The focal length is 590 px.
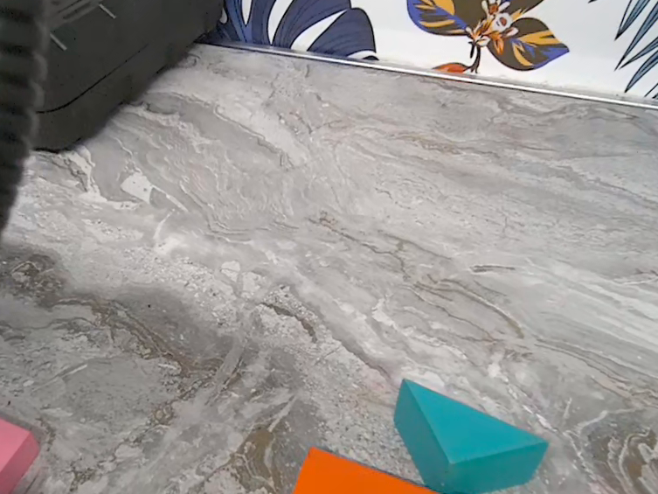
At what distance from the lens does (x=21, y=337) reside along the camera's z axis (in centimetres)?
29.3

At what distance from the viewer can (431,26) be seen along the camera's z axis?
581mm

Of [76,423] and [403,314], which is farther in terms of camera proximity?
[403,314]

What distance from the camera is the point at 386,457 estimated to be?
0.849 feet

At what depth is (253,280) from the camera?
0.340m

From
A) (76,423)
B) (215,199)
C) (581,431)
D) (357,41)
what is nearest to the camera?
(76,423)

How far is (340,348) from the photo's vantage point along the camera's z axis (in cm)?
30.5

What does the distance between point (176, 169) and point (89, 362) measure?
17.7 centimetres

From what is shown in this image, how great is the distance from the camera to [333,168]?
0.436 metres

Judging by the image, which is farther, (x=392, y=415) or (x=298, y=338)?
(x=298, y=338)

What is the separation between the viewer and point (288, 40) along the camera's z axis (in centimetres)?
63.0

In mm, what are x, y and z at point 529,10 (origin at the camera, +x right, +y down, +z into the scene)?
(158, -178, 550)

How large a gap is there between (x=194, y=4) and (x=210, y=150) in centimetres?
19.2

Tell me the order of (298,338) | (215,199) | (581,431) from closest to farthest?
1. (581,431)
2. (298,338)
3. (215,199)

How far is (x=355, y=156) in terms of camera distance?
1.469ft

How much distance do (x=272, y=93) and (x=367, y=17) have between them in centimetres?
13.6

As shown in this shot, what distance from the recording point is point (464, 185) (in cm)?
42.5

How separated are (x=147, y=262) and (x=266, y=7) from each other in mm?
359

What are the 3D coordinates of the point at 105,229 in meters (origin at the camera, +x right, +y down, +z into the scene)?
(-0.149, -0.011, 0.369)

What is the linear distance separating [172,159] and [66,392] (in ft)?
0.687

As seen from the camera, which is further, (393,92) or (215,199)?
(393,92)

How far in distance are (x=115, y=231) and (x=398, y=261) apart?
17.9cm

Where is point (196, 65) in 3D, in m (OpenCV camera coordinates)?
(-0.130, -0.158, 0.559)
